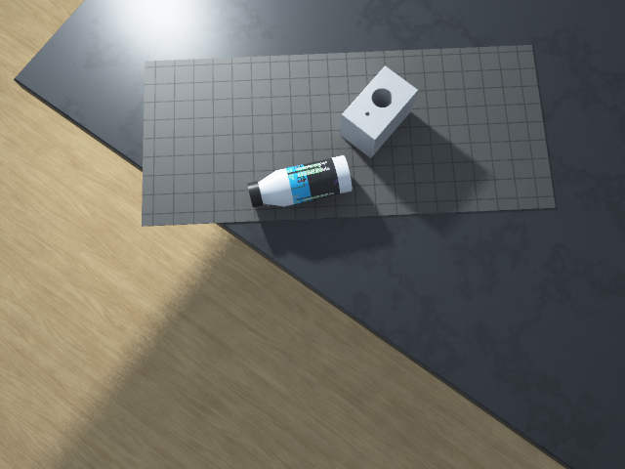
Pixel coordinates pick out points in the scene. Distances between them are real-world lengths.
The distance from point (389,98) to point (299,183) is 15 cm.
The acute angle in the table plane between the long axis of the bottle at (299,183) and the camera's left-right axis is 13 degrees.
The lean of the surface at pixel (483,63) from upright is 90 degrees.
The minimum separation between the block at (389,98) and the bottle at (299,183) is 3 cm.
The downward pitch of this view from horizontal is 76 degrees.
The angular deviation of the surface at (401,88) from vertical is 90 degrees.
